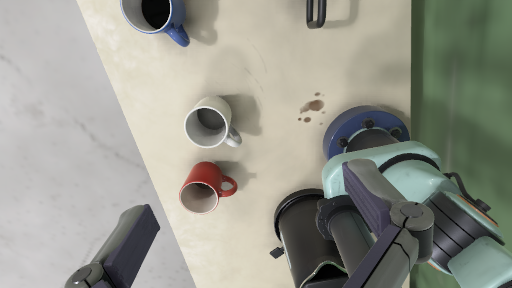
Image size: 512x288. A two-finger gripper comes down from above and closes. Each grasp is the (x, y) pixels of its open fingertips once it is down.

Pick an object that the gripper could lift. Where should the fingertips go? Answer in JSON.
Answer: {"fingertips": [[194, 103], [232, 123]]}

